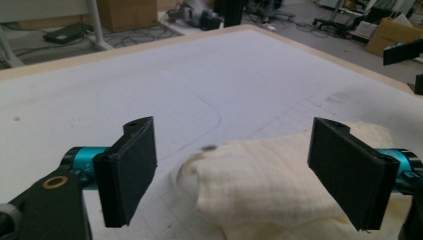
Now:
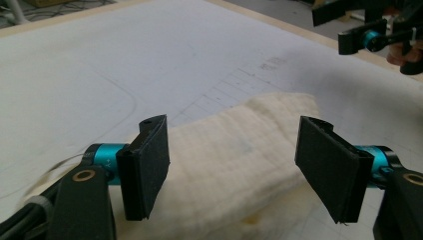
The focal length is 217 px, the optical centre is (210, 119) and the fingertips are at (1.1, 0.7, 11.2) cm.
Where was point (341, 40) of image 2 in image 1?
[418, 80]
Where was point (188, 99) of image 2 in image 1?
[263, 120]
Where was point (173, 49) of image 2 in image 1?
[246, 76]
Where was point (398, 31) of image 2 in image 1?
out of view
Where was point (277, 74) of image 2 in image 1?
[343, 108]
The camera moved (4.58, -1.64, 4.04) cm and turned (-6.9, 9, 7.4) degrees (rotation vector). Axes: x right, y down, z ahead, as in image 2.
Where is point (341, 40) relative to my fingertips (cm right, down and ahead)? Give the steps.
Same point in image 1: (418, 80)
Lens distortion: small
With the camera's turn undone = (418, 80) rotated by (6.9, -9, -7.4) degrees = (359, 36)
Shift in x = 359 - 341 = 18 px
Pixels from centre = 359 - 210 = 149 px
Depth = (focal length * move right - pixels from centre * move ahead) / shift = (217 * 4.58 - 149 * 4.04) / 18 = (993.86 - 601.96) / 18 = 391.9 / 18 = 21.8 cm
Right of the camera: about 13.3 cm
Down from the camera: about -8.0 cm
Offset = (right, down, depth) - fingertips = (13.3, -8.0, 21.8) - (1.1, 0.7, 11.2) = (12.2, -8.7, 10.6) cm
Between the fingers? no
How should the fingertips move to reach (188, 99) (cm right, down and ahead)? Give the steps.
Same point in image 1: (263, 120)
Lens distortion: small
With the camera's turn undone = (263, 120) rotated by (6.9, -9, -7.4) degrees = (226, 90)
Shift in x = 226 - 188 = 38 px
Pixels from centre = 226 - 210 = 16 px
Depth = (focal length * move right - pixels from centre * move ahead) / shift = (217 * 4.58 - 16 * 4.04) / 38 = (993.86 - 64.64) / 38 = 929.22 / 38 = 24.5 cm
Right of the camera = (x - centre x) * depth / focal length = (188 - 210) * 24.5 / 217 = -2.5 cm
Down from the camera = (y - centre y) * depth / focal length = (99 - 119) * 24.5 / 217 = -2.3 cm
Offset = (right, down, depth) - fingertips = (-2.5, -2.3, 24.5) - (1.1, 0.7, 11.2) = (-3.6, -3.0, 13.3) cm
Between the fingers? no
